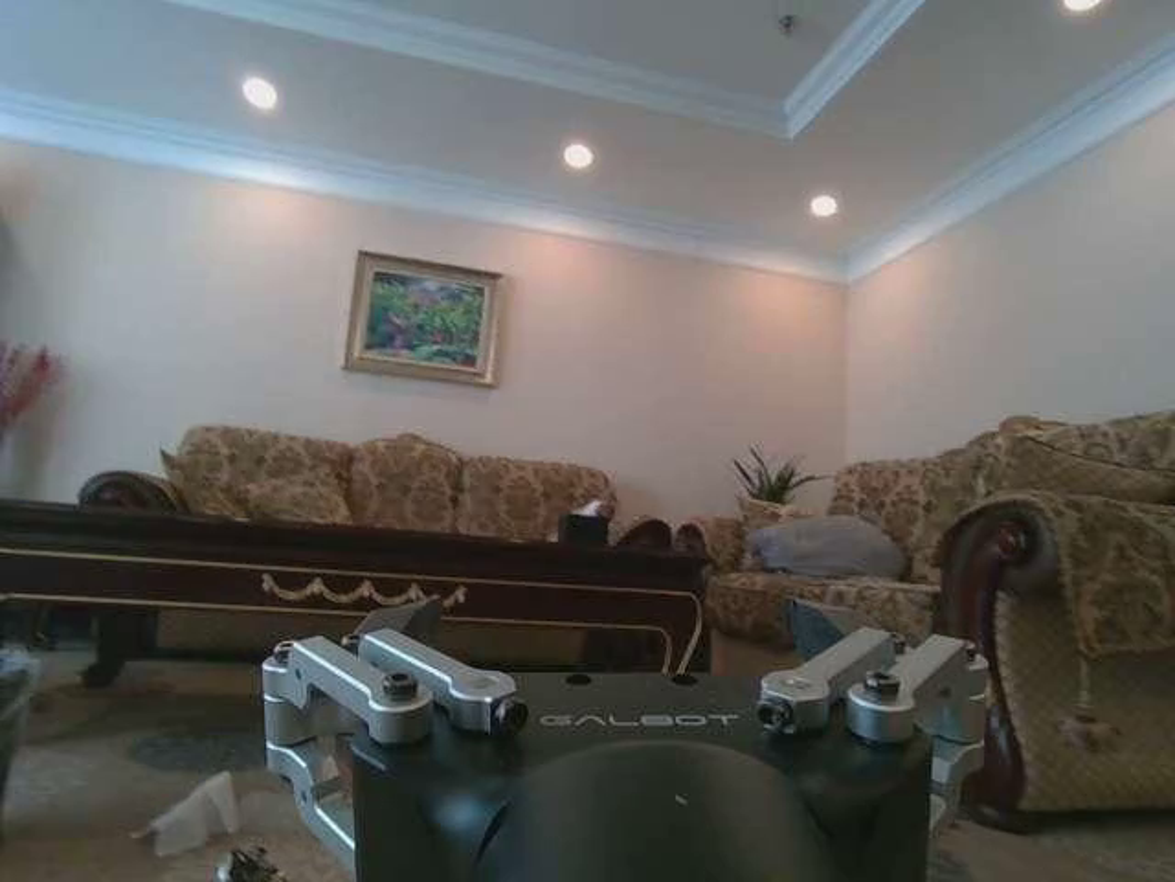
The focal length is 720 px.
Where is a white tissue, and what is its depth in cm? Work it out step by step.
Pixel: (193, 813)
Endpoints: (184, 798), (207, 842)
Size in the image = √((207 - 184)² + (842 - 798)²) = 50 px
True size ≈ 7.9 cm
Distance = focal length · true size / size in the image = 720 · 7.9 / 50 = 113.8 cm
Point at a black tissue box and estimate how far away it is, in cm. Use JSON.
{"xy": [588, 524], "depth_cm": 203.9}
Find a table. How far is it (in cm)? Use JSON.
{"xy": [369, 572], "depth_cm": 170.2}
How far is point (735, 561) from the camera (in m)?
2.808
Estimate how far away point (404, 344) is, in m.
3.960
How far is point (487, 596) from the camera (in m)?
1.767
